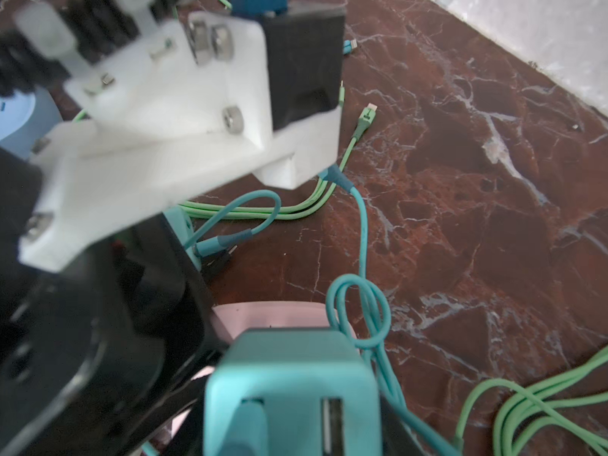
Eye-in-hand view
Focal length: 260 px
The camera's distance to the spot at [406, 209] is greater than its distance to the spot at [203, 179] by 14.0cm.
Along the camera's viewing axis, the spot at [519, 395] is 16.9cm out.
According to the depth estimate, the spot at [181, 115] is 6.6cm from the camera.
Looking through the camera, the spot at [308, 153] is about 8.2cm away.
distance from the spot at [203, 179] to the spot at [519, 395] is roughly 22.0cm
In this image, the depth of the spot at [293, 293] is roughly 17.6cm.
